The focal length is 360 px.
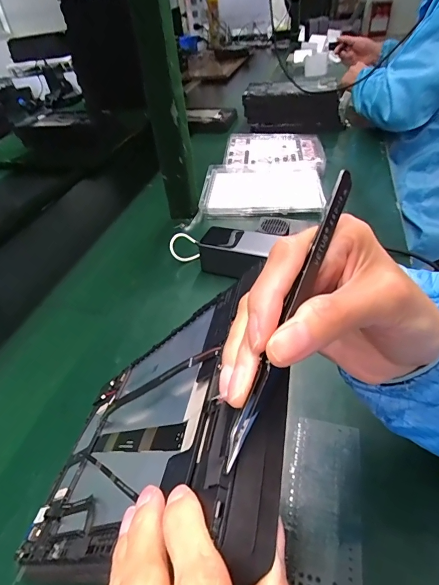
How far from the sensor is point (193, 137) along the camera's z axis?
105.1 cm

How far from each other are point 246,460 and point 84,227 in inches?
41.63

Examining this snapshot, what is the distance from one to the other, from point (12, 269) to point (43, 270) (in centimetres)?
8.0

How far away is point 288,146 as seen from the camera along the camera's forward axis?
812 millimetres

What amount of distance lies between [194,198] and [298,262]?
1.721 ft

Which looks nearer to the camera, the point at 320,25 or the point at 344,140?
the point at 344,140

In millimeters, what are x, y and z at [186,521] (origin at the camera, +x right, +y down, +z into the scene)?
(-10, 73, 114)

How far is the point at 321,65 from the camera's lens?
139.0 cm

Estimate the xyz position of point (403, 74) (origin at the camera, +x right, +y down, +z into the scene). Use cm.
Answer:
(37.7, -44.6, 73.4)

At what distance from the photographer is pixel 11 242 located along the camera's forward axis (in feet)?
3.30

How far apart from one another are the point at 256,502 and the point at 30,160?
39.91 inches

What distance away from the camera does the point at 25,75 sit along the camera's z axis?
132.0 centimetres

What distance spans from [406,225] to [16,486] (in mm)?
915

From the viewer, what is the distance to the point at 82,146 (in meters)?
0.97

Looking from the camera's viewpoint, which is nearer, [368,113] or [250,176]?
[250,176]

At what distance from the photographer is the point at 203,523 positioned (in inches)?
4.53

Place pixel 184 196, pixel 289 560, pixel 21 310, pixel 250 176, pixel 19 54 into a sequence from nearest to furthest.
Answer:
pixel 289 560 < pixel 184 196 < pixel 250 176 < pixel 21 310 < pixel 19 54

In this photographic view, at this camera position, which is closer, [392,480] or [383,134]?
[392,480]

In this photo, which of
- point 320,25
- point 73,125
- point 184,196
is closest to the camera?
point 184,196

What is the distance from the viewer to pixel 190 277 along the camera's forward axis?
52.7 centimetres

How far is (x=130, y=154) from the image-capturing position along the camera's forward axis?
996mm

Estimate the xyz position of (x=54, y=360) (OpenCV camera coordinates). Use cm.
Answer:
(-21.0, 8.7, 45.7)

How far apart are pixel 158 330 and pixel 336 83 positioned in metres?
0.83
